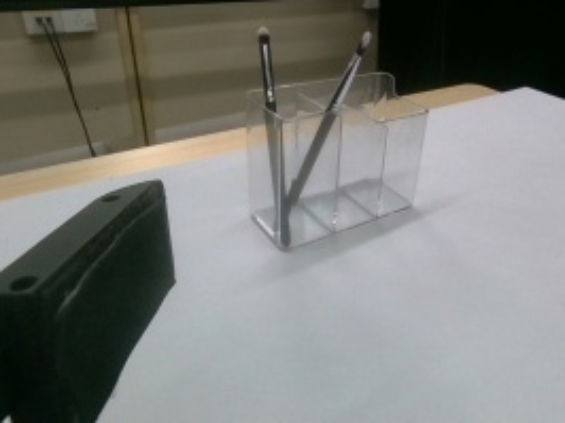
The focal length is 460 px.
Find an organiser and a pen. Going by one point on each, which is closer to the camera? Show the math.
Organiser: pixel (360, 185), depth ≈ 33.8 cm
Pen: pixel (349, 73), depth ≈ 29.1 cm
Comparison: 29.1 < 33.8
Closer: pen
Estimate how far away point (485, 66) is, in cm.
146.2
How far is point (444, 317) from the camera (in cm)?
27.9
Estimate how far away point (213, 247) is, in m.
0.326
